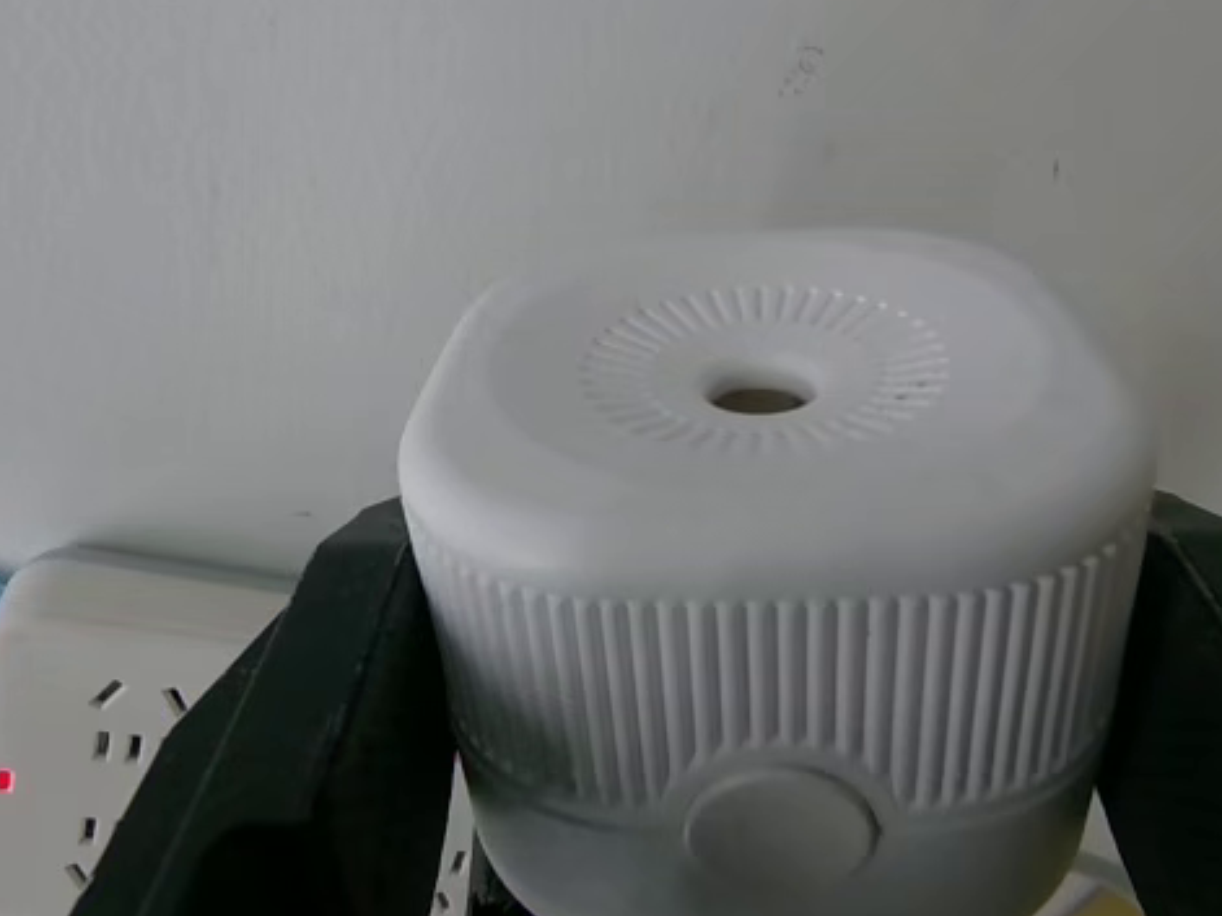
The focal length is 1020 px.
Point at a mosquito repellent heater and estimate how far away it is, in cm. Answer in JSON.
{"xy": [779, 556], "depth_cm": 6.2}
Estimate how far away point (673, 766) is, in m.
0.068
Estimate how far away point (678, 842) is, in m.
0.071
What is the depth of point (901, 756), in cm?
6.8
